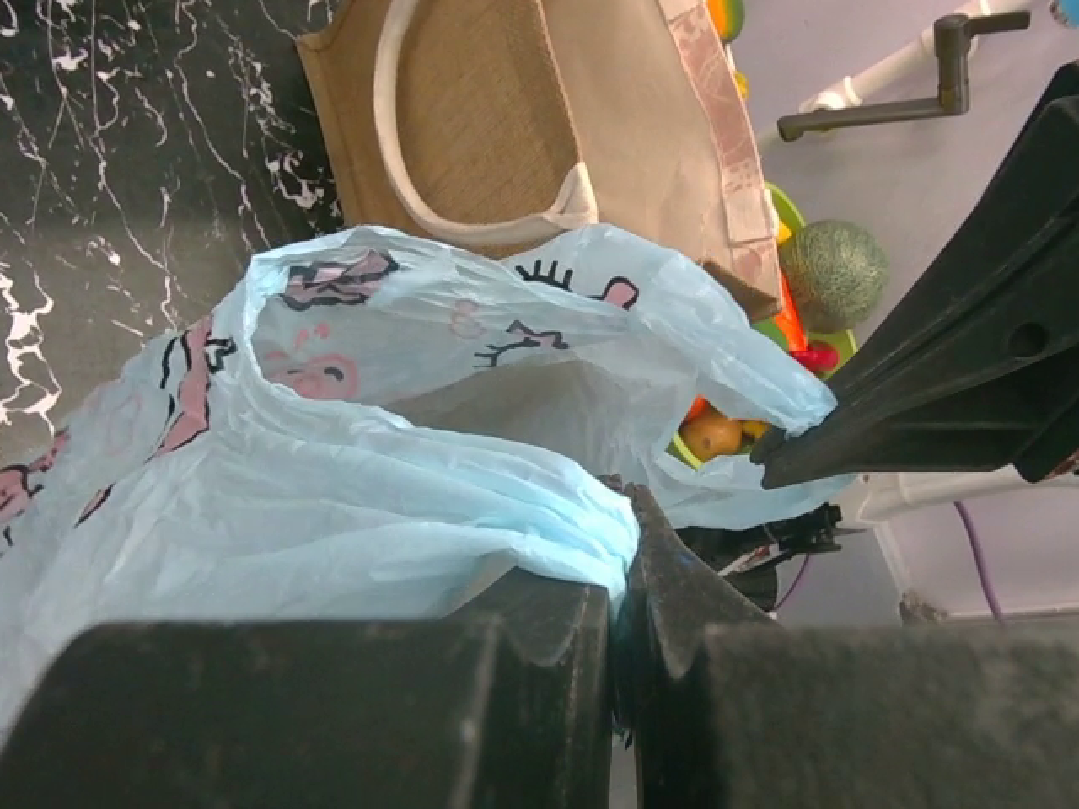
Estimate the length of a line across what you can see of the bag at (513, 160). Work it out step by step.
Actual span ~ 31.5 cm
Edge pixels: (331, 160), (759, 160)
Apparent span = 759 - 331 = 428 px
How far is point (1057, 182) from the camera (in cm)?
16.6
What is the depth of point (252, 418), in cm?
15.2
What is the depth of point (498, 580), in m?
0.09
